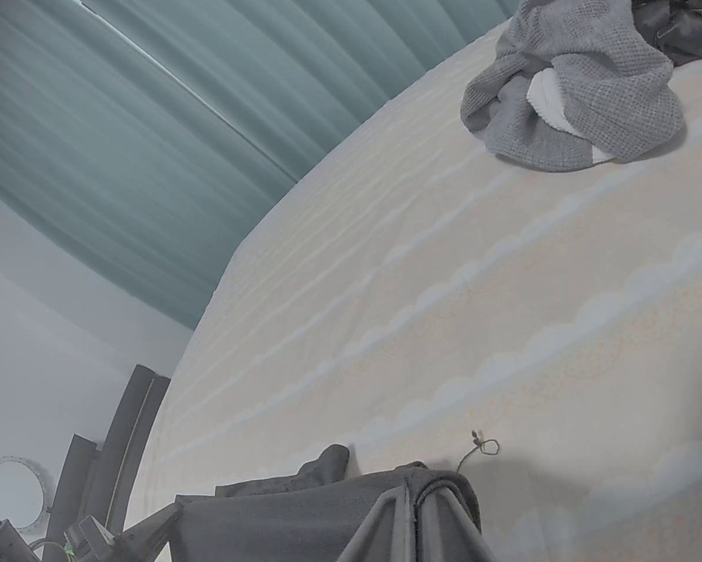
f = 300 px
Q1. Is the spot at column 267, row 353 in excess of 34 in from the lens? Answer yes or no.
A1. No

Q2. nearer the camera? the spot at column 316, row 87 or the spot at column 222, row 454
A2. spot at column 222, row 454

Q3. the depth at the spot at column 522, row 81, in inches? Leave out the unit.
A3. 8.8

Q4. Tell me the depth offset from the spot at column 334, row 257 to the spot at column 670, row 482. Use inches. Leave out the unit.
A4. -13.3

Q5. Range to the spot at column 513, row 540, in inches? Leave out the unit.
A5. 3.1

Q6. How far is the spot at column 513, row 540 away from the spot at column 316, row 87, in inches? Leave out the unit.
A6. 58.9

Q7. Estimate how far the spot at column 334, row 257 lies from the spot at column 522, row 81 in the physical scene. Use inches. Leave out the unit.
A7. 11.0

